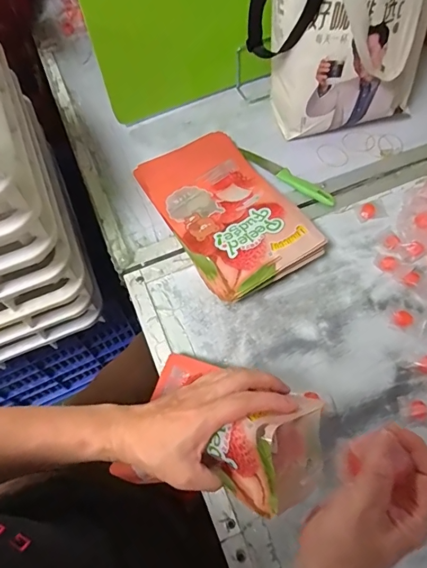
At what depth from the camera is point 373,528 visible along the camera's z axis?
0.29 meters

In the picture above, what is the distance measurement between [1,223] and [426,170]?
62.2 centimetres

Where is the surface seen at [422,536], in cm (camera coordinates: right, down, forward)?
(14.8, 18.0, 30.1)

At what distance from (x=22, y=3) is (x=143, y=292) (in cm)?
67.5

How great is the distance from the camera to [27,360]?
2.944 feet

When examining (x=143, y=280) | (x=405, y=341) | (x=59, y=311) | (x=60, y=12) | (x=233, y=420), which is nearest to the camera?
(x=233, y=420)

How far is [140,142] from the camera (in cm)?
73.0

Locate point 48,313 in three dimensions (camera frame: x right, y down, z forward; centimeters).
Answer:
(-27.6, 5.0, 70.9)

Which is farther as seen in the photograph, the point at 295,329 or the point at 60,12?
the point at 60,12

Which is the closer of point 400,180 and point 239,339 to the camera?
point 239,339

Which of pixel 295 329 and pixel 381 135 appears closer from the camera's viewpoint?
pixel 295 329

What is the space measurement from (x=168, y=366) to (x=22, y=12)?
2.589 ft

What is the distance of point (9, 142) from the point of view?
469mm

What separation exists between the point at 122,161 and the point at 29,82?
0.41 metres

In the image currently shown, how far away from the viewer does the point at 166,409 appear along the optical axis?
1.279 ft

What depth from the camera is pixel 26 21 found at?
2.815ft

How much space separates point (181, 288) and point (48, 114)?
0.69 metres

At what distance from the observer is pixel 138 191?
681 millimetres

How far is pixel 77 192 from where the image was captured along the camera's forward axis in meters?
1.04

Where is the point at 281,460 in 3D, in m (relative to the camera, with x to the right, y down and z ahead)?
(0.066, 0.172, 0.413)

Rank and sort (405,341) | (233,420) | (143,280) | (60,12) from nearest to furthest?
(233,420) → (405,341) → (143,280) → (60,12)

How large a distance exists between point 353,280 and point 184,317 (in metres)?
0.24

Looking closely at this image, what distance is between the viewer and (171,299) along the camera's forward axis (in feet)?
1.96
